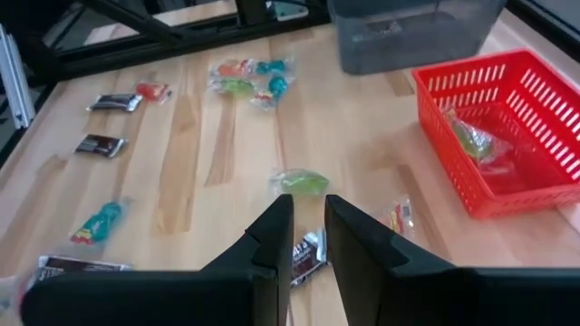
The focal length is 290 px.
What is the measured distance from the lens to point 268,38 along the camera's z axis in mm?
478

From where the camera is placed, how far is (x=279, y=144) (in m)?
0.330

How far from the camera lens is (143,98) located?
43.1 centimetres

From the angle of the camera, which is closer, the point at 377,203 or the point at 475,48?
the point at 377,203

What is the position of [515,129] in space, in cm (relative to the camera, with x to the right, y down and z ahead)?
(22.2, -3.2, 28.5)

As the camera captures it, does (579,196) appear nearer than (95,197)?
Yes

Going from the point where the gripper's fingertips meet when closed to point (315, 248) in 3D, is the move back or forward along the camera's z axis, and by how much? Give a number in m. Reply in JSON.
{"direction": "forward", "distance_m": 0.127}

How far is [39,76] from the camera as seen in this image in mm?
488

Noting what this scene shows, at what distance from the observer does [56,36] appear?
1.660ft

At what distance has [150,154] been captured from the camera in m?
0.353

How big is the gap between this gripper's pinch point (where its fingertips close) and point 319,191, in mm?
163

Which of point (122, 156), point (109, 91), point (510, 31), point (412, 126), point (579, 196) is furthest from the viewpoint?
point (109, 91)

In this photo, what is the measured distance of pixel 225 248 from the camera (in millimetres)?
262

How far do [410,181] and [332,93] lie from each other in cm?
15.2

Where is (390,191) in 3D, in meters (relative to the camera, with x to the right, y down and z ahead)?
(0.093, 0.028, 0.271)

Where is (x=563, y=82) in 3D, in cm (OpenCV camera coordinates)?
(23.1, -6.6, 24.5)

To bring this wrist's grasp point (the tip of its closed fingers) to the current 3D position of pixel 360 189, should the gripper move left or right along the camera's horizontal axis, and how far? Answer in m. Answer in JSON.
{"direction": "right", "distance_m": 0.056}

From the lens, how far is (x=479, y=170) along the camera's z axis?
0.265 meters

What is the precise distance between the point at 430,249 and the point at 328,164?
12.1 centimetres

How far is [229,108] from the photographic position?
0.383m

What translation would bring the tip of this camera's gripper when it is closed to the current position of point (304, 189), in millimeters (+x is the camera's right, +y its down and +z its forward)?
(4, 8, 163)

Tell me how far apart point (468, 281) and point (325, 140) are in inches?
11.28

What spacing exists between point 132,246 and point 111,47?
0.404m

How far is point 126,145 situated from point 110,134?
41 mm

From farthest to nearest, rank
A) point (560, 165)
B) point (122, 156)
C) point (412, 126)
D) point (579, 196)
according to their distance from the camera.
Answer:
1. point (122, 156)
2. point (412, 126)
3. point (560, 165)
4. point (579, 196)

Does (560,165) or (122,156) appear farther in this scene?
(122,156)

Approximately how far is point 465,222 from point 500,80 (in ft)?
0.517
